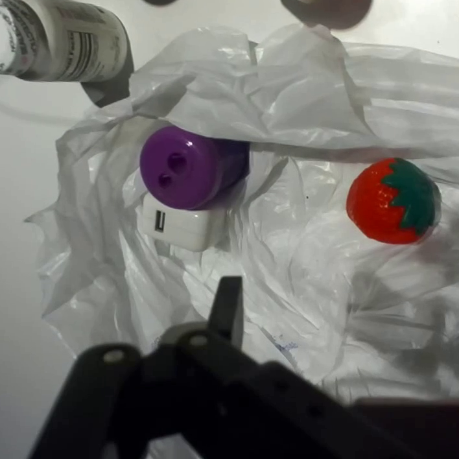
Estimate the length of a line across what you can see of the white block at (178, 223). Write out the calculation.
Actual size ≈ 5.3 cm
Opposite edges: (138, 216), (224, 232)
Size in the image = √((224 − 138)² + (232 − 216)²) = 87 px
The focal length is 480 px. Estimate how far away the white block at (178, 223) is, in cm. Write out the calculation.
Depth = focal length × actual size / size in the image = 480 × 5.3 / 87 = 29.2 cm
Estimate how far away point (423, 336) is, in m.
0.29
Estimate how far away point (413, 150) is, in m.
0.25
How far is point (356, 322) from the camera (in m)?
0.30
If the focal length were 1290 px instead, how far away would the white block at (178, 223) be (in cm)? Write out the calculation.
Depth = focal length × actual size / size in the image = 1290 × 5.3 / 87 = 78.6 cm
